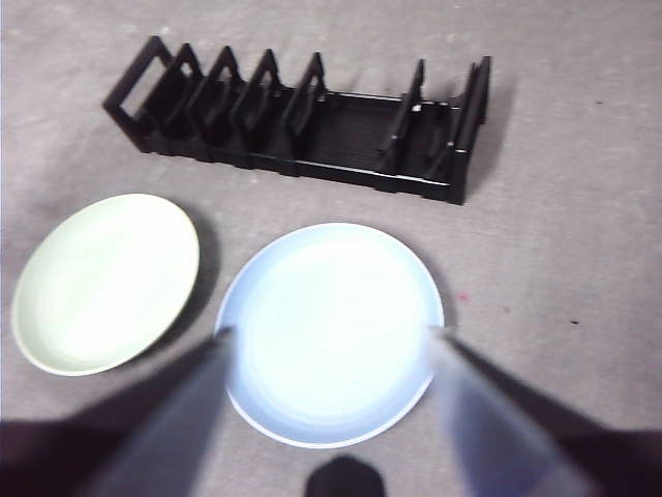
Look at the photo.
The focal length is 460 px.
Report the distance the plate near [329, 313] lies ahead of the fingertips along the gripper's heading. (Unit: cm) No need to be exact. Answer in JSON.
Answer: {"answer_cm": 26}
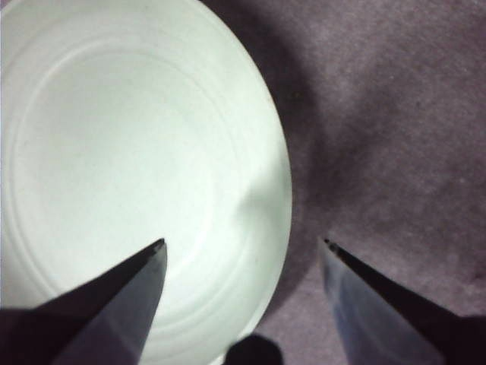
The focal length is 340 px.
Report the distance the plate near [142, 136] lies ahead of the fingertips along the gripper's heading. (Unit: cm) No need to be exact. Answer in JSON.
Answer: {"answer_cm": 5}
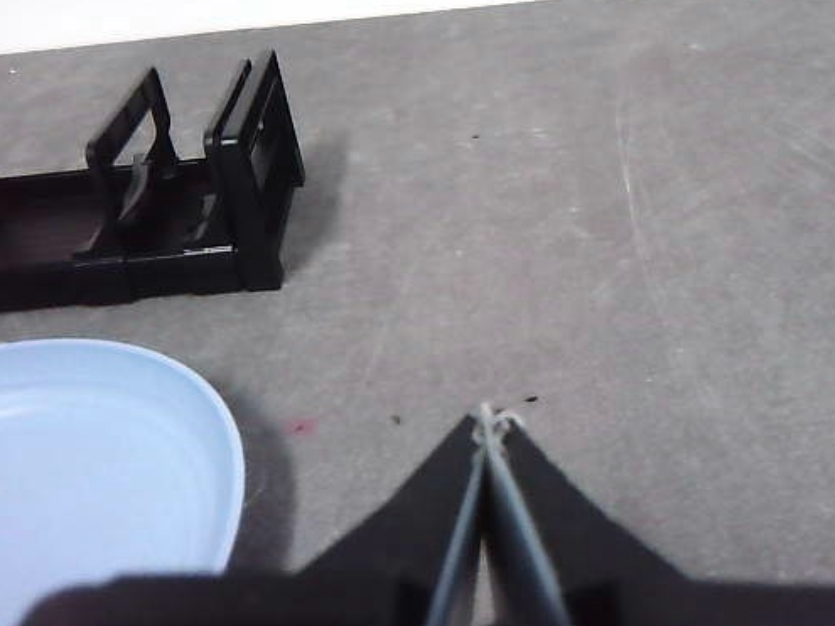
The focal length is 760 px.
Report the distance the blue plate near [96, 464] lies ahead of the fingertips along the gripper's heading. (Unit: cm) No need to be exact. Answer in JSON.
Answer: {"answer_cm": 12}
